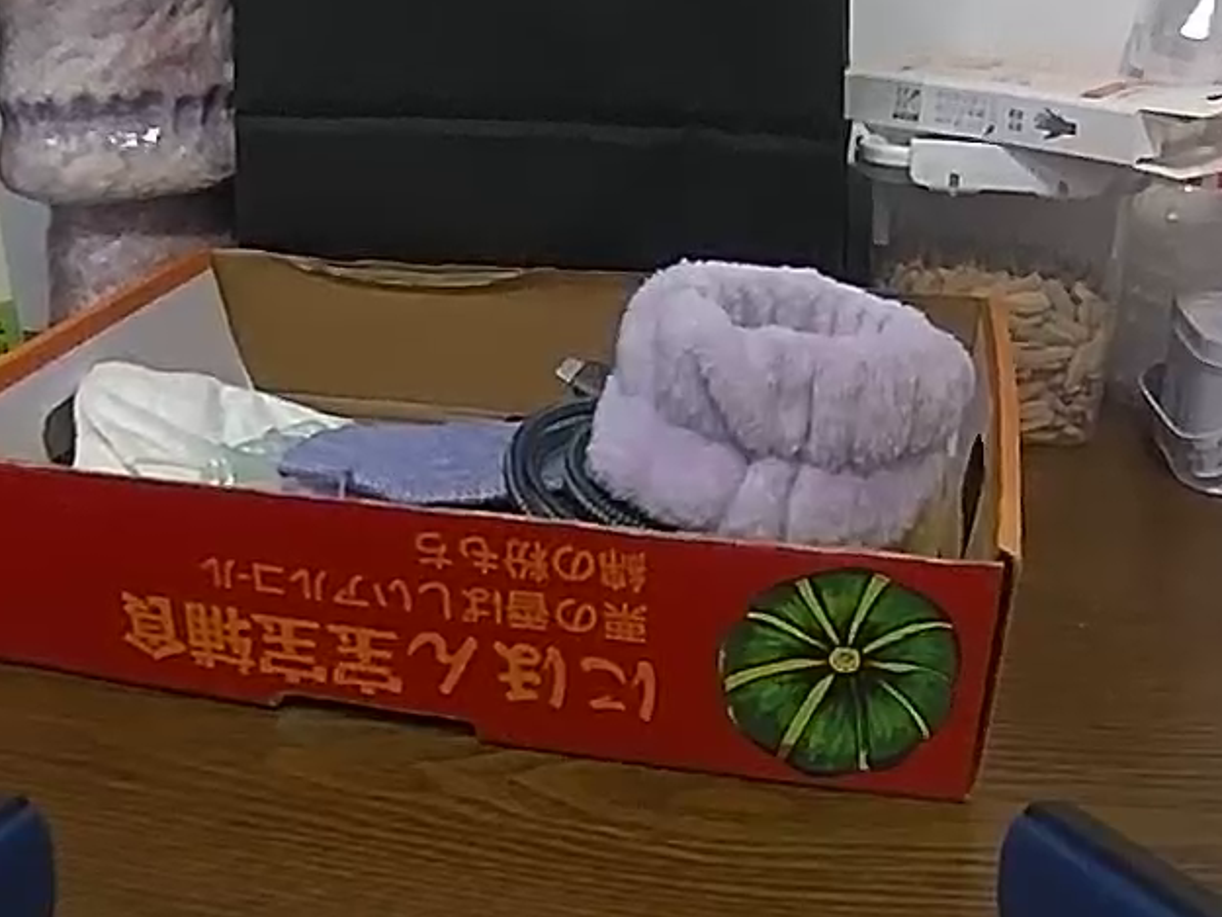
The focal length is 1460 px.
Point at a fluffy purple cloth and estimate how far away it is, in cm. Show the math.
Position in the image: (773, 403)
Edge pixels: (612, 377), (965, 436)
Span in the image = √((965 - 612)² + (436 - 377)²) = 358 px
Actual span ≈ 8.9 cm
Distance = focal length × actual span / span in the image = 1460 × 8.9 / 358 = 36.3 cm
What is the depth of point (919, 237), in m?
0.552
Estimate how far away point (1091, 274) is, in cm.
54.0
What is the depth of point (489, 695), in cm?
37.6
